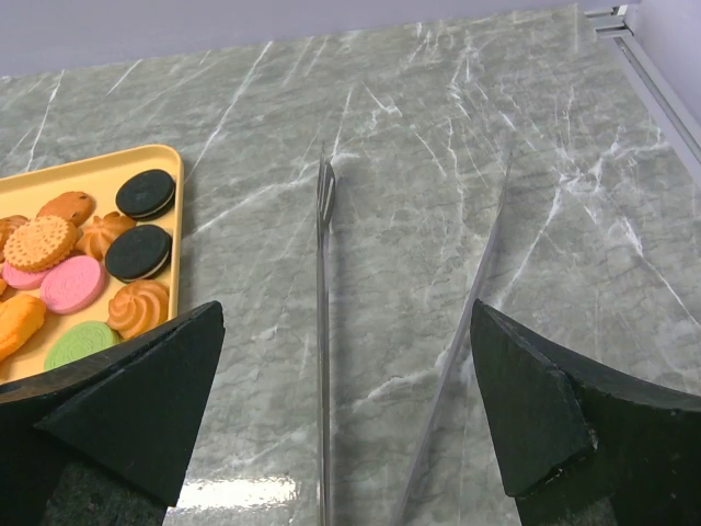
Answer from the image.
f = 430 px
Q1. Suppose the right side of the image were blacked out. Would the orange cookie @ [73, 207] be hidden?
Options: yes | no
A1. no

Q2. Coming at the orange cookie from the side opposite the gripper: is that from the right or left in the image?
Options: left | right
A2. left

